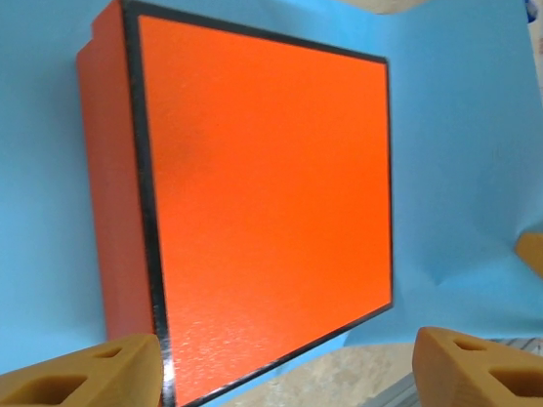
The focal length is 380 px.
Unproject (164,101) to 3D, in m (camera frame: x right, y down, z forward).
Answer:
(-0.037, -0.035, 0.131)

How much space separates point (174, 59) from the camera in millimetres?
133

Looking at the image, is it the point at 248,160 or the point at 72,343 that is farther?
the point at 72,343

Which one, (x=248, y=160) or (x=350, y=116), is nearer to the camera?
(x=248, y=160)

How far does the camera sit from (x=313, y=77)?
175mm

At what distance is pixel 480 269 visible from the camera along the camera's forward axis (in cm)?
25.7

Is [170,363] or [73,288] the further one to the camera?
[73,288]

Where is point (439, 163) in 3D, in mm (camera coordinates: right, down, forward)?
(126, -30, 280)

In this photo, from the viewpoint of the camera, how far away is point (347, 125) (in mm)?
192

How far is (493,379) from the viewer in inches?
2.56

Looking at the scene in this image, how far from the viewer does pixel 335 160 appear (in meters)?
0.188

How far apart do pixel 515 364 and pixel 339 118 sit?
139 mm

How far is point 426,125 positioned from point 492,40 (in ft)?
0.228

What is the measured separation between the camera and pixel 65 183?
0.581 feet

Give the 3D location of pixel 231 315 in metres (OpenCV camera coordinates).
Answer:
(-0.016, 0.045, 0.153)

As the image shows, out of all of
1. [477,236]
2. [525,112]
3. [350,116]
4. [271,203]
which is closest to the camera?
[271,203]

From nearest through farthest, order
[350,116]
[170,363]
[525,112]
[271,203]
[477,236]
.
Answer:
[170,363], [271,203], [350,116], [525,112], [477,236]

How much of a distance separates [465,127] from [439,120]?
0.021 meters

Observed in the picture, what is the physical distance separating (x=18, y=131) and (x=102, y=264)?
6.9 cm

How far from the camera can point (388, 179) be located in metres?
0.217

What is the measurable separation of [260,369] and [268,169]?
8.7 centimetres

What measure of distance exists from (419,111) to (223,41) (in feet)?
0.659

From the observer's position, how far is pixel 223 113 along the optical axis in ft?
0.480
